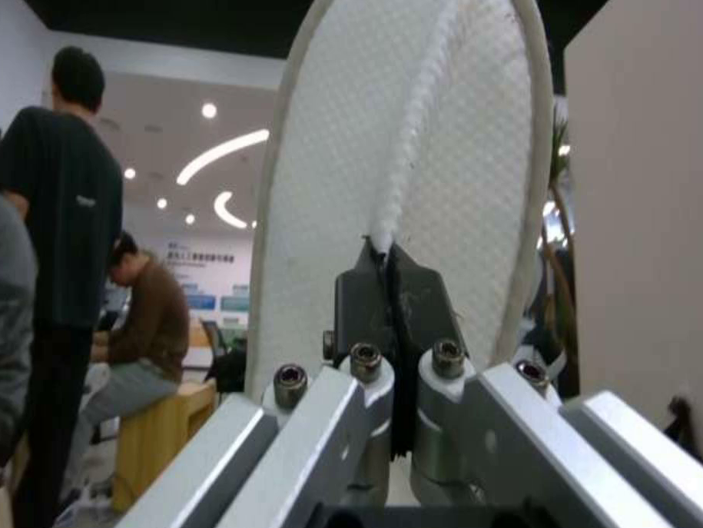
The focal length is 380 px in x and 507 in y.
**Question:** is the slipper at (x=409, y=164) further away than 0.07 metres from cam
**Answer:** yes

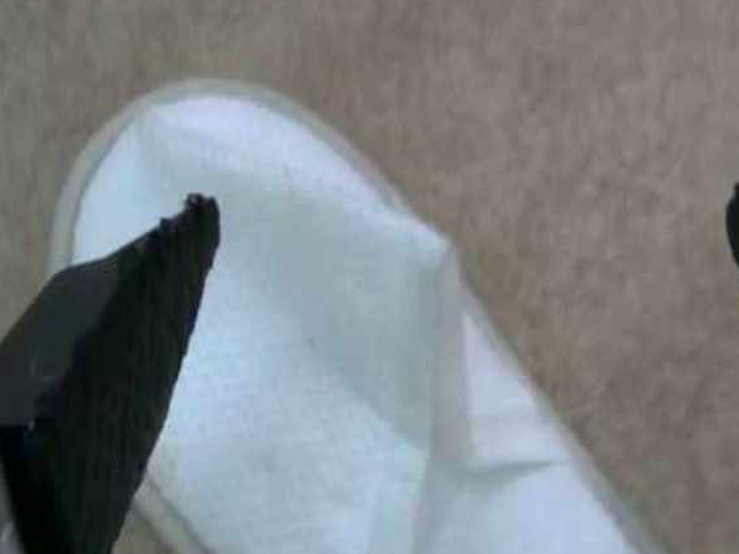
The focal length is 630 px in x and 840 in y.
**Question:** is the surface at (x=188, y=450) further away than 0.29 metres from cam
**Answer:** no

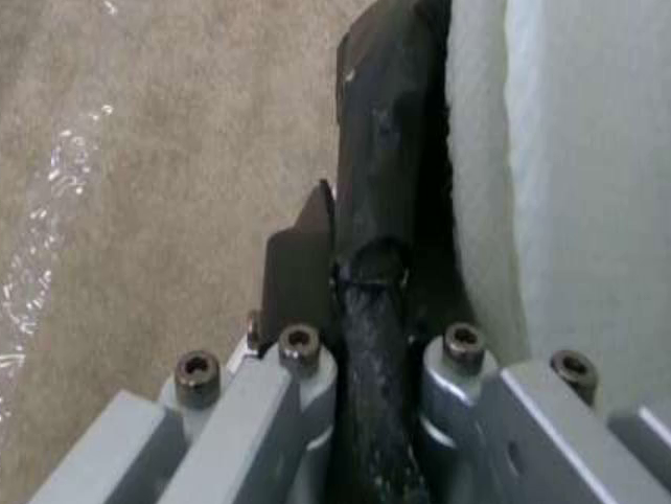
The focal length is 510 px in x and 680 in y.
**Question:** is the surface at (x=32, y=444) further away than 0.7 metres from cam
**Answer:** no

